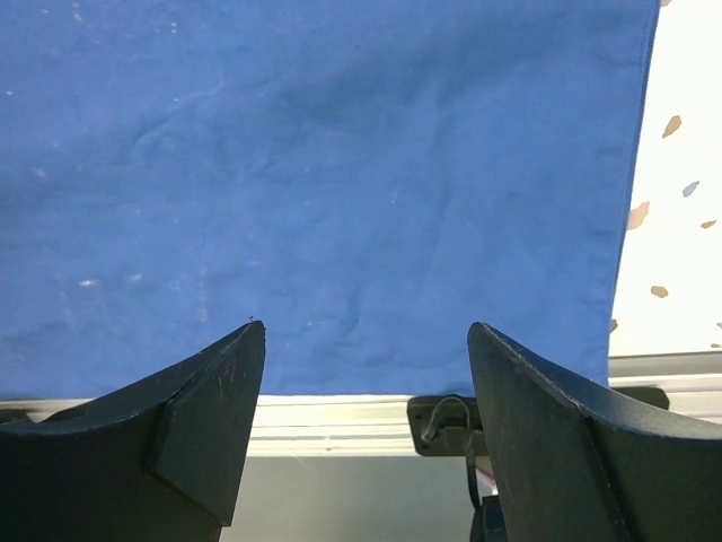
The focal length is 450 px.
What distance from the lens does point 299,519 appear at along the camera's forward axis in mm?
512

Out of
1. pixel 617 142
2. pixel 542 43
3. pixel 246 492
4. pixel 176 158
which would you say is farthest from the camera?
pixel 246 492

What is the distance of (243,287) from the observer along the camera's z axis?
1.081ft

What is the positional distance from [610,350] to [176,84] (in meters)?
0.337

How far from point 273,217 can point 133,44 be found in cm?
12.1

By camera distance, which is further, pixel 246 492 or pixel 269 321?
pixel 246 492

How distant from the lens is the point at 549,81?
22.6 centimetres

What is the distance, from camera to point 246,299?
0.336 metres

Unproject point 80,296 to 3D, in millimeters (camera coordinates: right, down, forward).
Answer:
(-235, 15, 357)

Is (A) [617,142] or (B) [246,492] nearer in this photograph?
(A) [617,142]

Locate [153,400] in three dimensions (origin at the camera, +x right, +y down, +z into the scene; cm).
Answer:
(-4.0, 2.3, 8.1)

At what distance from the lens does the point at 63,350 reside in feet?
1.307

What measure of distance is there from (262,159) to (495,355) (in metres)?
0.201

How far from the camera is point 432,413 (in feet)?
1.220

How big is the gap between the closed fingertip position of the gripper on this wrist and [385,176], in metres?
0.141

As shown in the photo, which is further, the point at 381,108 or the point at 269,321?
the point at 269,321

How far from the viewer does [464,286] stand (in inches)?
11.93

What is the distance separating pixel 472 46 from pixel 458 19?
0.047 ft

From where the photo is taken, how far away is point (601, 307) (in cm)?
29.4

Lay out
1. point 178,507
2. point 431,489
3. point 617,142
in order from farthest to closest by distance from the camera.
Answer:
point 431,489
point 617,142
point 178,507

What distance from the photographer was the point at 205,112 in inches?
9.95

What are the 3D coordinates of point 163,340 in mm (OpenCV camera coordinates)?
(-175, 53, 373)

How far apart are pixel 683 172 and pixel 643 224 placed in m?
0.035

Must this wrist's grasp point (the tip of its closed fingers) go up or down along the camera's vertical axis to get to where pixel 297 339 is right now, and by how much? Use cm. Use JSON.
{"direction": "down", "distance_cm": 3.1}

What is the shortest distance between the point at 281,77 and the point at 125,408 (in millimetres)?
207

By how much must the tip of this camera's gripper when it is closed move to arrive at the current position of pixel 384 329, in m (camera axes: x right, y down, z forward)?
(0.012, 0.020, 0.185)

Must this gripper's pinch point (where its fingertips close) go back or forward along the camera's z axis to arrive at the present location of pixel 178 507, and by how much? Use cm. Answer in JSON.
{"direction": "back", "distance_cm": 6.6}
